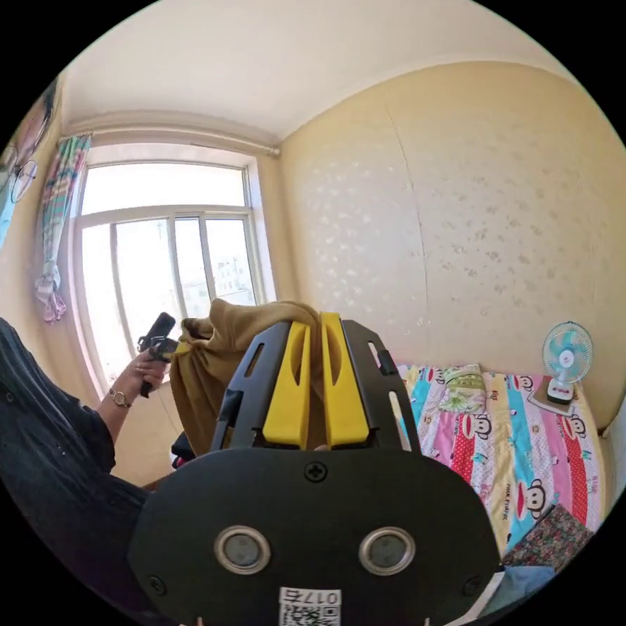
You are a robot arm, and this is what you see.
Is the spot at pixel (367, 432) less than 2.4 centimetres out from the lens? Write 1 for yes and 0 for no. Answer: 0
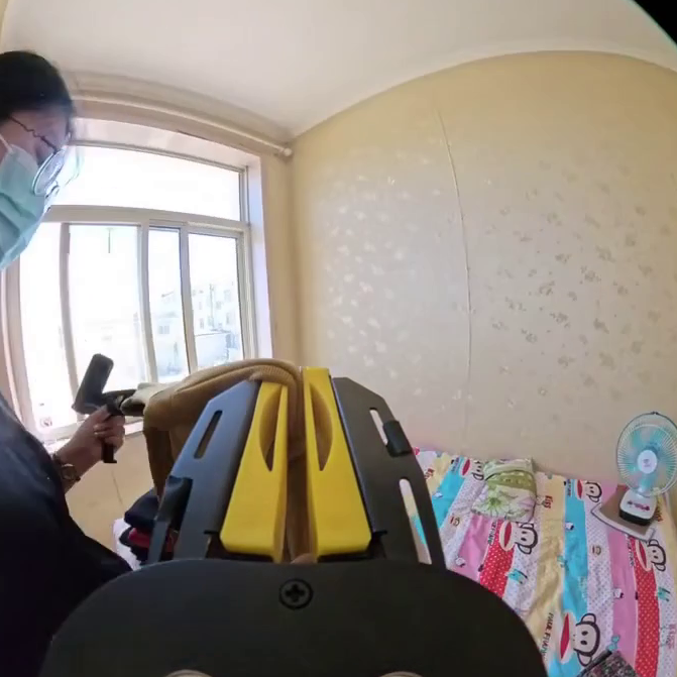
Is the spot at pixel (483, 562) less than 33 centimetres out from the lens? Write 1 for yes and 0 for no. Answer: 0
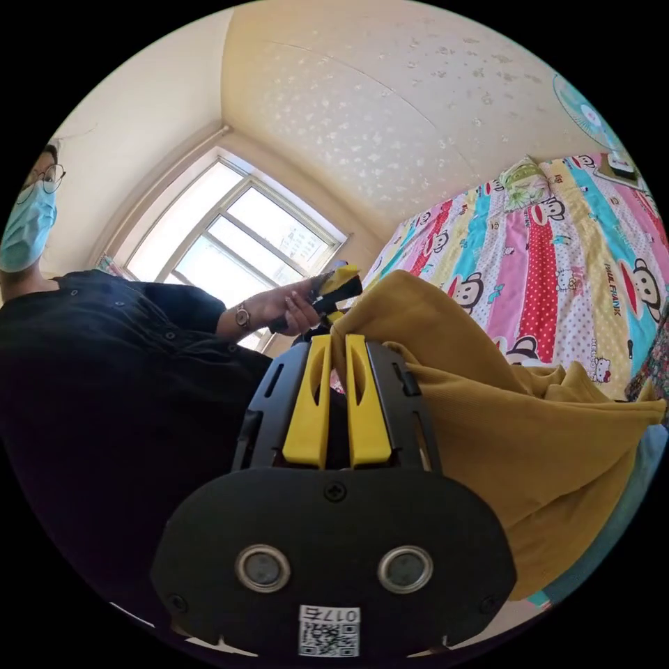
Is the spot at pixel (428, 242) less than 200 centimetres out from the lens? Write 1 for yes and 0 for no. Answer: 1
